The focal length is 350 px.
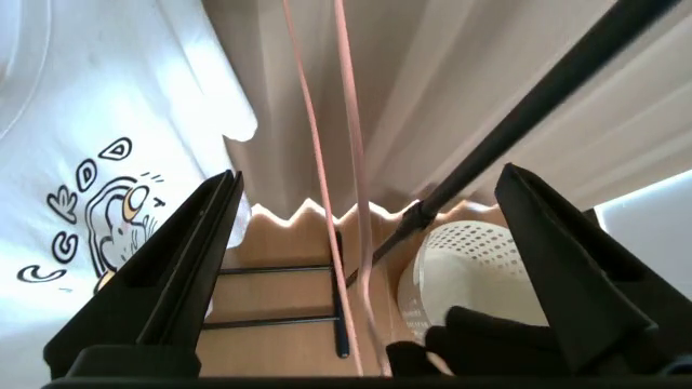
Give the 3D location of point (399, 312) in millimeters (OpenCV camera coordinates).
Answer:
(185, 405, 1209)

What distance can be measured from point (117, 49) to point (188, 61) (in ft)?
0.306

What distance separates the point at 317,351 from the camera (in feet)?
3.662

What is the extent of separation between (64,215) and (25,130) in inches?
3.73

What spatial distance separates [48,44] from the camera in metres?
0.247

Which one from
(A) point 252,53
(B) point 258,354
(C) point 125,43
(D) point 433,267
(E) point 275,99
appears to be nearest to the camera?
(C) point 125,43

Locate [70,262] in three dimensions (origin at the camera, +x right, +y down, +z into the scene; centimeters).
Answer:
(-26.1, 6.5, 33.3)

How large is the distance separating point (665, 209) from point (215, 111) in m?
1.372

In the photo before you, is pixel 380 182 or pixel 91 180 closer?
pixel 91 180

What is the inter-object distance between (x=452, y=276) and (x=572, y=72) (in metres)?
1.172

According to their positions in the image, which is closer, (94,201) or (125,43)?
(125,43)

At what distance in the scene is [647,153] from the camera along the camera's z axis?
97.0 cm

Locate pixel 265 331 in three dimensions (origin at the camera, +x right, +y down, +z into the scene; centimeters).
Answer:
(-25.3, 43.4, 111.7)

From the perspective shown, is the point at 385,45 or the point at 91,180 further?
the point at 385,45

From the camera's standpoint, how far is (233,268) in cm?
117.4

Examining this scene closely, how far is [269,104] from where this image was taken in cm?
58.4

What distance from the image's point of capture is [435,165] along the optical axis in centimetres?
93.8

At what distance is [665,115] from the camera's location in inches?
30.58

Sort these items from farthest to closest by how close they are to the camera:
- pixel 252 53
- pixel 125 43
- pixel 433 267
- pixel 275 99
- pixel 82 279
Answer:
pixel 433 267, pixel 275 99, pixel 252 53, pixel 82 279, pixel 125 43

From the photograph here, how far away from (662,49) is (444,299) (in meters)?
0.921

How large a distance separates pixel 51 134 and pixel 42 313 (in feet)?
0.700

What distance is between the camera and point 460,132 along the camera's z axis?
2.568 ft

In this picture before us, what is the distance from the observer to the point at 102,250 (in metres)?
0.381
